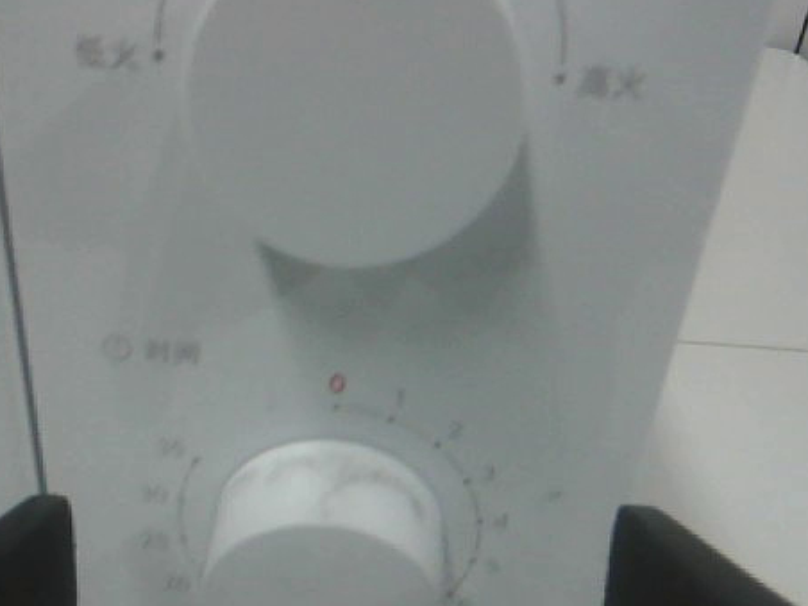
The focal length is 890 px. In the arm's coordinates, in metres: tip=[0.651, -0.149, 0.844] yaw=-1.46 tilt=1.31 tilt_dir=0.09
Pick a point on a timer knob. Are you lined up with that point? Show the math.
Timer knob: at (322, 553)
Going straight down, the gripper lands at: (349, 580)
Offset right in the picture ≈ -0.004 m
Offset up in the picture ≈ 0.002 m
Picture right, in the arm's axes = (cos(yaw), sin(yaw)) = (cos(-1.46), sin(-1.46)) = (0.111, -0.994)
Picture up, in the arm's axes = (-sin(yaw), cos(yaw)) = (0.994, 0.111)
Move = offset right × picture right + offset up × picture up = -0.004 × (0.111, -0.994) + 0.002 × (0.994, 0.111) = (0.002, 0.004) m
New position = tip + move = (0.651, -0.149) + (0.002, 0.004) = (0.653, -0.145) m
Length of the move = √(0.002² + 0.004²) = 0.004 m
Lined up (within 0.02 m)? 0.004 < 0.02, so yes
